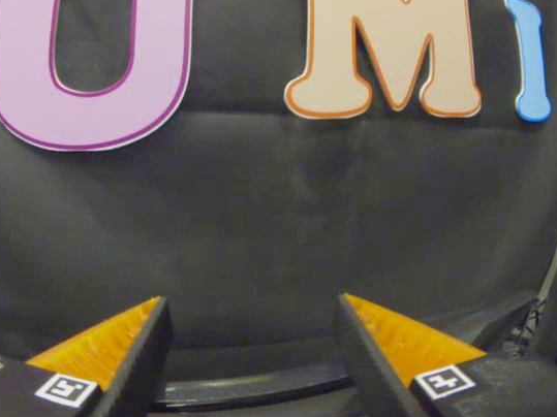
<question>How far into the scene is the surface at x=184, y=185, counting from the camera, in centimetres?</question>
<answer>35.6 cm from the camera.</answer>
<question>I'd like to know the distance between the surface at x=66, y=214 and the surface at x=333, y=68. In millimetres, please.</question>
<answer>Around 363 mm, point to point.</answer>
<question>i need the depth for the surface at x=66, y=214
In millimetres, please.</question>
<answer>333 mm, roughly.</answer>
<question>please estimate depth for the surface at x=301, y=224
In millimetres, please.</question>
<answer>The depth is 406 mm.</answer>
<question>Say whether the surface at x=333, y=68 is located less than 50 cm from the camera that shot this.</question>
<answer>Yes.</answer>
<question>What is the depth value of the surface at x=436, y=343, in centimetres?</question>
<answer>Around 10.2 cm.</answer>
